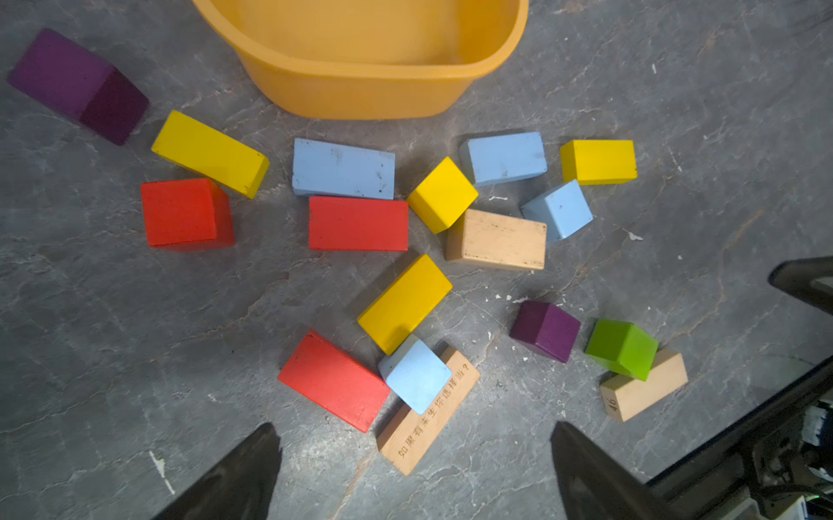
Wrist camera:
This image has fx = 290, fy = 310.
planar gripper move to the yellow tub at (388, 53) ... 0.017m left; 0.118m up
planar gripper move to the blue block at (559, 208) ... 0.099m right; 0.029m up
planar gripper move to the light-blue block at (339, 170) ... 0.045m left; 0.055m up
